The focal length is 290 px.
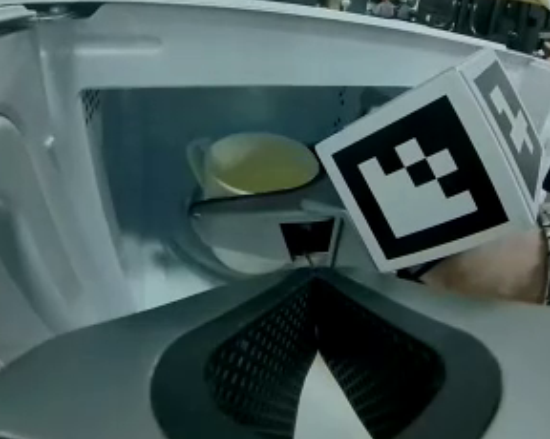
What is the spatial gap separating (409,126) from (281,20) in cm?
6.8

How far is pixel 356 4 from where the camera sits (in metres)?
1.932

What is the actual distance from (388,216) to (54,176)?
126mm

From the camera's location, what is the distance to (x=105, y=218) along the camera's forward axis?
0.473 ft

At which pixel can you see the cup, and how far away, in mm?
(254, 159), 243 mm

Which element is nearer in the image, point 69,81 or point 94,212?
point 69,81

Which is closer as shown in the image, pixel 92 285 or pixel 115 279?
pixel 92 285

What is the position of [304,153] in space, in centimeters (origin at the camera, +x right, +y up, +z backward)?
(2.4, 5.3, -23.1)

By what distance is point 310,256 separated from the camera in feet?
0.536

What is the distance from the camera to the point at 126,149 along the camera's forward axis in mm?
316

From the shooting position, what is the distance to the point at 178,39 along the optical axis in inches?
3.62

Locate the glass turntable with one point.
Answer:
(247, 245)

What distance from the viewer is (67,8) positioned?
0.071m

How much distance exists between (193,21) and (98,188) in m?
0.089

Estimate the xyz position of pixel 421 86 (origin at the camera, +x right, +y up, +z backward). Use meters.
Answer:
(0.050, 0.043, -0.082)

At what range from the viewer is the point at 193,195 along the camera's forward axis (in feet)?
1.068

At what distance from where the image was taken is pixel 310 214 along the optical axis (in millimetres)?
140

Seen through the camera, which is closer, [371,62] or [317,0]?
[371,62]

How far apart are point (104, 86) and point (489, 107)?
0.145 meters
